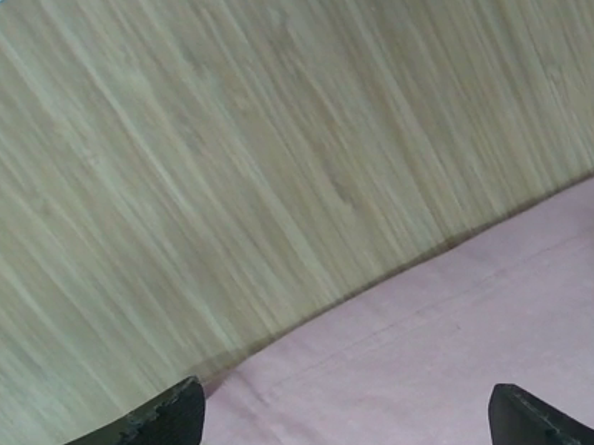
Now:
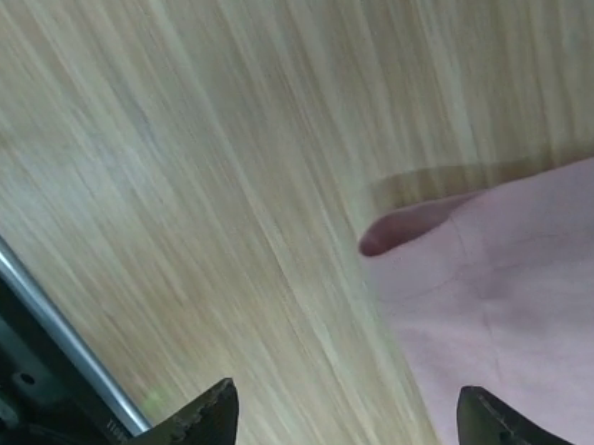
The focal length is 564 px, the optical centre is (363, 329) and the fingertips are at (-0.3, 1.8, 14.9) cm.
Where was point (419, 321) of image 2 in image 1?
out of view
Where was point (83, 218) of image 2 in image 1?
[7, 439]
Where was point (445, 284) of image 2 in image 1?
[238, 421]
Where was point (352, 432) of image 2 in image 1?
out of view
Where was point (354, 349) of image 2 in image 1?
out of view
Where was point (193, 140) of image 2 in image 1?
[71, 374]
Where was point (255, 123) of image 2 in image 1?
[106, 357]
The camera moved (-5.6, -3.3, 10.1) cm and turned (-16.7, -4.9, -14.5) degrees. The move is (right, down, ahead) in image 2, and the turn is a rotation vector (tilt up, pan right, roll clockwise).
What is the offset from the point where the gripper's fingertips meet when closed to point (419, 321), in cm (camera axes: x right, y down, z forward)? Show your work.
Match in image 1: out of view, so can't triangulate
Depth by eye ≈ 17.9 cm
Right of the camera = (x − centre x) × depth ÷ focal length = (419 − 363) × 17.9 ÷ 564 = 1.8 cm
Down from the camera = (y − centre y) × depth ÷ focal length = (321 − 329) × 17.9 ÷ 564 = -0.3 cm
From the fingertips = (right, down, depth) − fingertips = (1.8, -0.3, 17.9) − (-0.3, 1.8, 14.9) = (2.1, -2.1, 3.0) cm
Would the fingertips close on that exact spot? no
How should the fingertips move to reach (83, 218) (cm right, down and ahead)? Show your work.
Match in image 1: (7, 439)
Lens distortion: small, but the parallax is too slight for a reliable depth
Depth by eye ≈ 18.2 cm
Right of the camera = (x − centre x) × depth ÷ focal length = (83 − 363) × 18.2 ÷ 564 = -9.0 cm
Down from the camera = (y − centre y) × depth ÷ focal length = (218 − 329) × 18.2 ÷ 564 = -3.6 cm
From the fingertips = (right, down, depth) − fingertips = (-9.0, -3.6, 18.2) − (-0.3, 1.8, 14.9) = (-8.7, -5.4, 3.3) cm
Would the fingertips close on that exact spot? no
